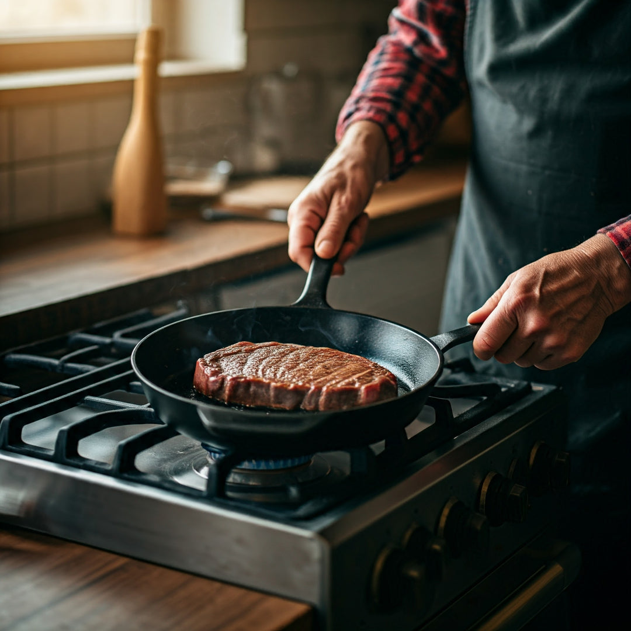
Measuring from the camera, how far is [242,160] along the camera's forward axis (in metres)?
2.62

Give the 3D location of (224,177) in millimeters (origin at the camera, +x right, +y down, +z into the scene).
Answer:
(-233, -350, 2271)

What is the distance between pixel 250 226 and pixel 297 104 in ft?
2.53

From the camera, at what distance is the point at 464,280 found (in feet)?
5.32

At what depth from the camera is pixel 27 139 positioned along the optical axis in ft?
6.47

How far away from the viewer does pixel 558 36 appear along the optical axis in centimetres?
134

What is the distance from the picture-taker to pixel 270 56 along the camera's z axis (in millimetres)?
2703

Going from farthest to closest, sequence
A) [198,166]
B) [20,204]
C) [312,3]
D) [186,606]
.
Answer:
1. [312,3]
2. [198,166]
3. [20,204]
4. [186,606]

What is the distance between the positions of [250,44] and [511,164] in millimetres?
1368

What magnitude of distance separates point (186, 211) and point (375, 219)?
1.52ft

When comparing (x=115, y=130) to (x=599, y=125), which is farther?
(x=115, y=130)

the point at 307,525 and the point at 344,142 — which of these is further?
the point at 344,142

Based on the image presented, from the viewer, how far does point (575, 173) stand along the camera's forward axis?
1.38 m

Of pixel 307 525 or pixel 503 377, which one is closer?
pixel 307 525

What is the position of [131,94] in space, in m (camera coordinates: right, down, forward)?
(-0.46, -0.55, 2.22)

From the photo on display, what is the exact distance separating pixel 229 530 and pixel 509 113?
3.08 ft

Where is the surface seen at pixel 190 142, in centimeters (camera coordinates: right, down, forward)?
(-34, -48, 246)

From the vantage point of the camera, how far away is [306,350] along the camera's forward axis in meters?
1.04

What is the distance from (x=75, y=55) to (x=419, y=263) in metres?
1.05

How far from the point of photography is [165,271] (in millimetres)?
1629

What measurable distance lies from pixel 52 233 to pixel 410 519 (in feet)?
4.39

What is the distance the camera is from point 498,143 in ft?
4.87

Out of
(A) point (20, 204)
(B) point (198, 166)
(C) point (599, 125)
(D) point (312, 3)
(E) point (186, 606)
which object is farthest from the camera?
(D) point (312, 3)
